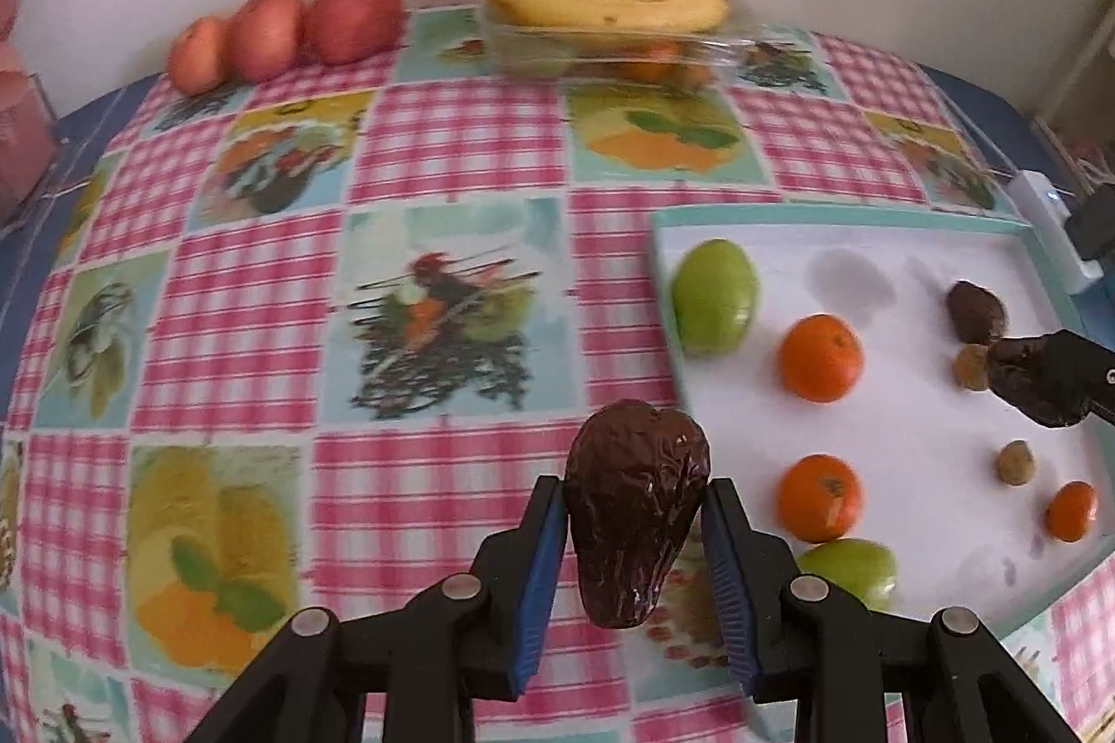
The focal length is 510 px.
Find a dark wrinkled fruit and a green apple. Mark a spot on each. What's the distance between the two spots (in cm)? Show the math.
Dark wrinkled fruit: at (640, 462), depth ≈ 10.7 cm
Green apple: at (714, 290), depth ≈ 20.4 cm
Offset in the image plane ≈ 5.9 cm
Depth offset = 20.4 - 10.7 = 9.7 cm
Total distance = sqrt(offset in the image plane^2 + depth offset^2) = sqrt(5.9^2 + 9.7^2) = 11.4 cm
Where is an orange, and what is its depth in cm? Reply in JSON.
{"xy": [820, 361], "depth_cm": 20.3}
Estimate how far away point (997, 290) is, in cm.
28.0
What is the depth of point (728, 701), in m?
0.17
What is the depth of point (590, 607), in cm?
11.4
